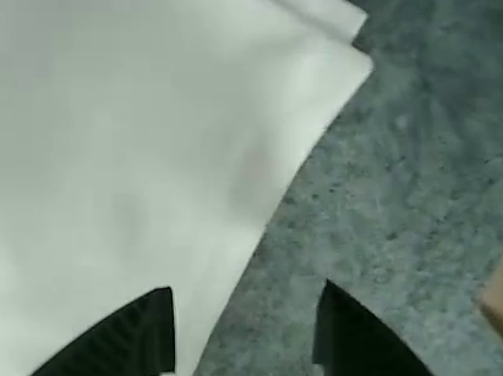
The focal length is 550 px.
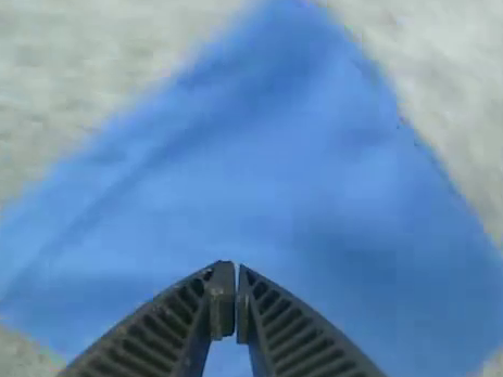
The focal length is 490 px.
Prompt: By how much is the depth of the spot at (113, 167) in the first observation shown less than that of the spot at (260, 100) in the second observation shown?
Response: 4.0 cm

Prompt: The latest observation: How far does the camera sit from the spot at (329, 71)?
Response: approx. 18.7 cm

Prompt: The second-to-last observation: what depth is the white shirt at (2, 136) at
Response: approx. 14.0 cm

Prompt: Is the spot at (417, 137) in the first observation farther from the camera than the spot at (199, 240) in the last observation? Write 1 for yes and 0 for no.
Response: 0

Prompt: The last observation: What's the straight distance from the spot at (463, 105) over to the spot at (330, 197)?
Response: approx. 6.3 cm

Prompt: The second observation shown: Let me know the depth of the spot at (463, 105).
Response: approx. 19.1 cm

